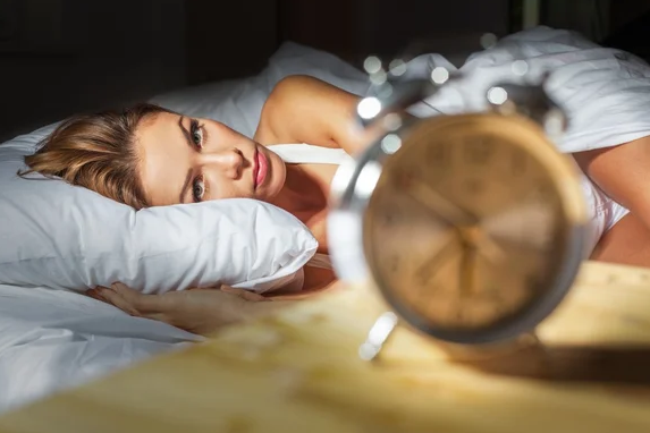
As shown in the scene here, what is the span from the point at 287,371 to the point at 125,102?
0.84 meters

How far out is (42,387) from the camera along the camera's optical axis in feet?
2.01

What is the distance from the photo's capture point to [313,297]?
0.70m

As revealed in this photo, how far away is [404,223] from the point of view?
51 cm

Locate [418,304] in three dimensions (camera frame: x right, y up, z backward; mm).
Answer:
(59, -56, -509)

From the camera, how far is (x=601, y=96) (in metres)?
1.04

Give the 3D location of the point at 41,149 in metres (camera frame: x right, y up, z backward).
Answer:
(-0.37, 0.09, -1.06)

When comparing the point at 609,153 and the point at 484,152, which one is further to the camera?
the point at 609,153

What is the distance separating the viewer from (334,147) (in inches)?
46.5

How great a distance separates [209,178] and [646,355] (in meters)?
0.60

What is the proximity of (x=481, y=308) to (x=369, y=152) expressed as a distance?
0.40 feet

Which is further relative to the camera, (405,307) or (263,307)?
(263,307)

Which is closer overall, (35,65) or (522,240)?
(522,240)

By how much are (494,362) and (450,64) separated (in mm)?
855

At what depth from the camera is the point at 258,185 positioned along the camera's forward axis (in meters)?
1.03

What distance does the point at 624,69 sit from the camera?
1156mm

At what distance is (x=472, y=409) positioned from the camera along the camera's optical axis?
45 centimetres

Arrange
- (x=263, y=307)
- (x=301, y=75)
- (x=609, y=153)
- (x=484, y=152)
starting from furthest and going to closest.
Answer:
(x=301, y=75), (x=609, y=153), (x=263, y=307), (x=484, y=152)

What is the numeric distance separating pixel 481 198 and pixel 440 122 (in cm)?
5

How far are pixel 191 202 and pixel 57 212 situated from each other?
0.53 feet

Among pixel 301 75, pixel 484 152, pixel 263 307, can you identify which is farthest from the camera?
pixel 301 75

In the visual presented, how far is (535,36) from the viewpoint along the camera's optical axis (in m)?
1.39

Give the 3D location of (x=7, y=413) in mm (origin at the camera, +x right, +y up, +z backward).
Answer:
(-168, -104, -426)
